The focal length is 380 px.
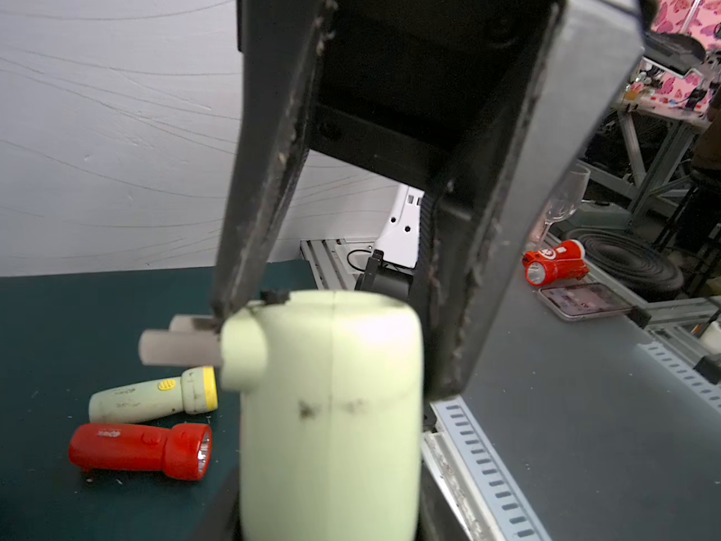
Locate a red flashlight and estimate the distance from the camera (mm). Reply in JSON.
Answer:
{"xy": [139, 449], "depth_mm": 323}

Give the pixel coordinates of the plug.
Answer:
(178, 347)

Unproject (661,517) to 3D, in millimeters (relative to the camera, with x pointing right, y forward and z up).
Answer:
(292, 399, -226)

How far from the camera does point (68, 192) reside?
1.794ft

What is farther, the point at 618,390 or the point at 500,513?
the point at 618,390

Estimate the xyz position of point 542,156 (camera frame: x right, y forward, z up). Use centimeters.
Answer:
(3.6, 8.0, 2.2)

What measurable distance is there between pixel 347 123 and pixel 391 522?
98 mm

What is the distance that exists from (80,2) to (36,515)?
21.14 inches

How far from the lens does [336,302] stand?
7.6 cm

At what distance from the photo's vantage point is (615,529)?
1.248 feet

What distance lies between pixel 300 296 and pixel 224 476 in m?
0.349

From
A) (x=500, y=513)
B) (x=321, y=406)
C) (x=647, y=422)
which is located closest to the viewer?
(x=321, y=406)

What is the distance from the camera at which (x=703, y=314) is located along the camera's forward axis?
695mm

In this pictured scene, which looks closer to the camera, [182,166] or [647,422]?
[647,422]

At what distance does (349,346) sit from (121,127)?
0.618 meters

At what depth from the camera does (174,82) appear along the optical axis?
520 mm

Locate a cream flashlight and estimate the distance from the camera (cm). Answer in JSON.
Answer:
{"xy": [153, 395], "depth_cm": 36.5}

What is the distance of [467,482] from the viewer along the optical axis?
39.1 centimetres

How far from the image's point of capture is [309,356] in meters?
0.064

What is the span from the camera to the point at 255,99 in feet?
0.252
